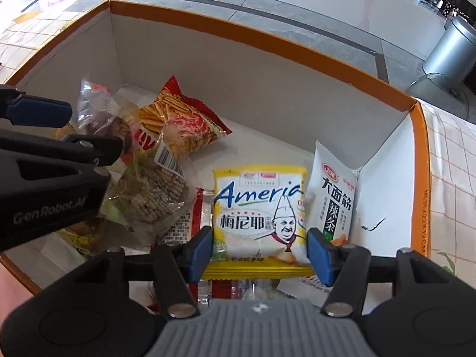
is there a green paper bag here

no

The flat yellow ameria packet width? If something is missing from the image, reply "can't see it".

Measured across, the flat yellow ameria packet comes to 0.047 m.

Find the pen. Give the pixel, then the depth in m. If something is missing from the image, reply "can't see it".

can't see it

